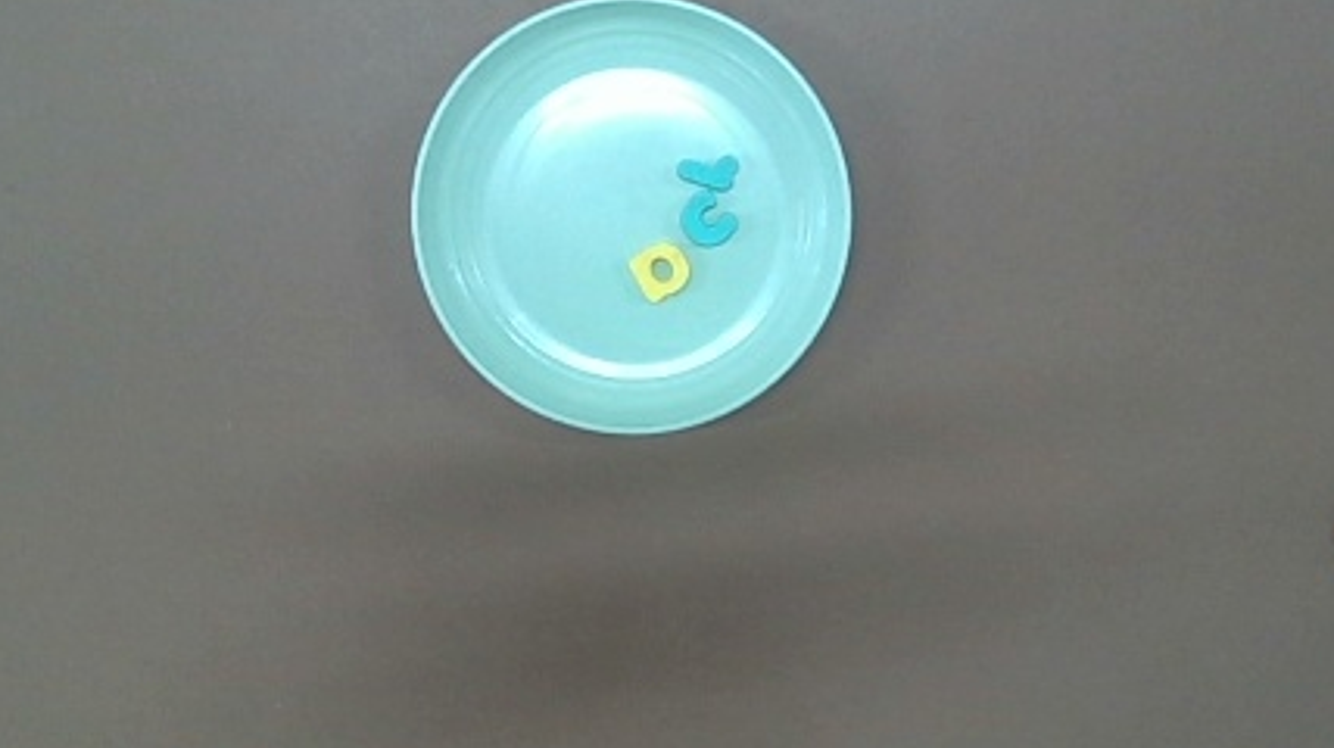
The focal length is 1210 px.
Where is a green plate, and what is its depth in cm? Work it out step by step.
Pixel: (543, 113)
Opposite edges: (412, 215), (852, 215)
Size in pixels = 852 − 412 = 440 px
True size ≈ 19.7 cm
Depth = focal length × true size / size in pixels = 1210 × 19.7 / 440 = 54.2 cm
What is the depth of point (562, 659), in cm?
59.9
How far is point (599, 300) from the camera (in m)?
0.57
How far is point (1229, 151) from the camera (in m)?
0.57
